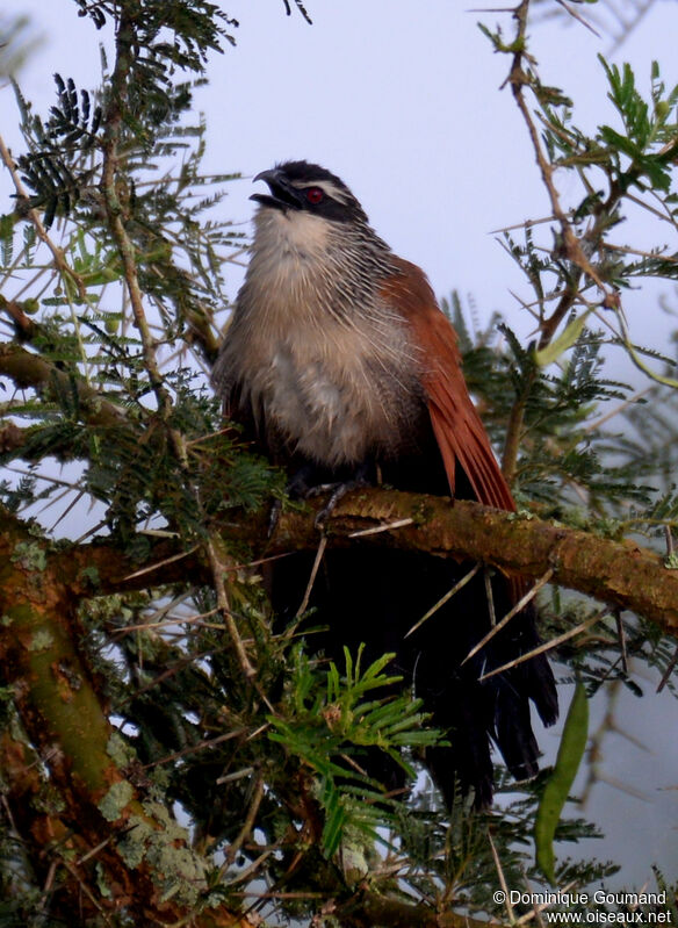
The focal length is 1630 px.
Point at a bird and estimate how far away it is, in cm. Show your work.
Pixel: (389, 425)
Endpoints: (278, 165), (491, 801)
Apparent size = √((491 - 278)² + (801 - 165)²) = 671 px
Real size ≈ 37.0 cm
Distance = focal length × real size / apparent size = 1630 × 37.0 / 671 = 89.9 cm
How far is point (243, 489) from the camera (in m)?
0.709
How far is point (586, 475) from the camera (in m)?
0.899
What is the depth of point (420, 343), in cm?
89.6
